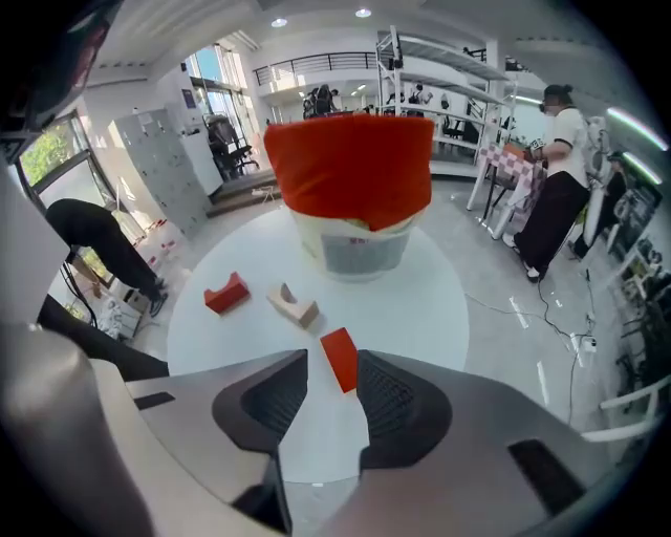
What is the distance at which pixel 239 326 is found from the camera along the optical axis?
0.191 m

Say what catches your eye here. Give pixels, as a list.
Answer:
- red flat block [339,359]

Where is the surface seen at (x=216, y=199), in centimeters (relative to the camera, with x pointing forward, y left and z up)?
(203.7, 183.4, 113.4)

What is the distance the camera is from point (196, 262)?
138.5cm

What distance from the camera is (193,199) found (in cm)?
166.0

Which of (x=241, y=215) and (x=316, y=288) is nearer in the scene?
(x=316, y=288)

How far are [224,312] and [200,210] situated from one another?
2.575 m

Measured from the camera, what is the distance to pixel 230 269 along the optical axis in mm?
262

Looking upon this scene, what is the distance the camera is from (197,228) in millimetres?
1778

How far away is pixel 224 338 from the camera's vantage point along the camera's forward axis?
0.596 ft

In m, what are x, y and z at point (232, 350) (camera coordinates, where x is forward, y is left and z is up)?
(0.171, 0.130, -0.102)

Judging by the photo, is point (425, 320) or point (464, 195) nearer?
point (425, 320)

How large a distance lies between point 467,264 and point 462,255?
3.83 inches

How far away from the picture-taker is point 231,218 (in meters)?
1.846

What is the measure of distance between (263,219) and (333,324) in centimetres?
30.2

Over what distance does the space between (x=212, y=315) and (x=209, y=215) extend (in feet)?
8.500

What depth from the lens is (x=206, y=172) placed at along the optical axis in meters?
1.801
